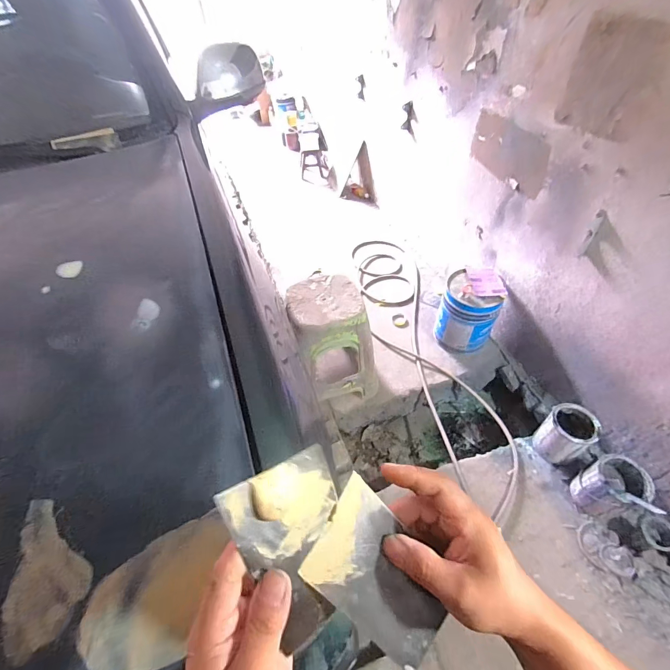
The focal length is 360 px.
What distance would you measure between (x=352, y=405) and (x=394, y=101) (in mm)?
1880

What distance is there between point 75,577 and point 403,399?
58.24 inches

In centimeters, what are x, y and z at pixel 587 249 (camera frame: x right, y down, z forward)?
(91.3, -30.9, 129.0)

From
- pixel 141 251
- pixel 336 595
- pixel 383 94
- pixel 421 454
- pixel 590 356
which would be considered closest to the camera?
pixel 336 595

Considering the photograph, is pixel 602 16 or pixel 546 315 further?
pixel 546 315

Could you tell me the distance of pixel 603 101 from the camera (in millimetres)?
1095

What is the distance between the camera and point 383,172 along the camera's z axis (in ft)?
8.546

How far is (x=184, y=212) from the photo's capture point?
0.734 meters

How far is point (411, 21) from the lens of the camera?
1861mm

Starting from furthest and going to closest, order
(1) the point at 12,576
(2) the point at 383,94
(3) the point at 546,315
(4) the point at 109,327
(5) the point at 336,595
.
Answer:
(2) the point at 383,94 > (3) the point at 546,315 > (4) the point at 109,327 > (1) the point at 12,576 > (5) the point at 336,595

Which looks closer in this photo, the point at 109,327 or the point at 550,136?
the point at 109,327

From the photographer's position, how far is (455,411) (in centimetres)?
186.6

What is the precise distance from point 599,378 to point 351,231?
186.4 cm

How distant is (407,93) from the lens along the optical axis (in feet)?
6.743

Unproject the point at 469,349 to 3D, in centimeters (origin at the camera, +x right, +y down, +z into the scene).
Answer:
(66.8, 7.2, 177.1)

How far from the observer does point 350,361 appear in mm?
1900

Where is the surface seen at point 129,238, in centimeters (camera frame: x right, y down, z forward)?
(-38.7, -18.2, 67.4)

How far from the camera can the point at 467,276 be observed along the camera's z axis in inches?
67.38

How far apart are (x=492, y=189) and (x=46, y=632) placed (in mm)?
1904

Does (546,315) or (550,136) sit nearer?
(550,136)

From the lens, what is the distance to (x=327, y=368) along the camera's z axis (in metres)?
1.876

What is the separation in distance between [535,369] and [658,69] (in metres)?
1.201

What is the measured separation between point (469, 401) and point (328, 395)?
2.749 feet
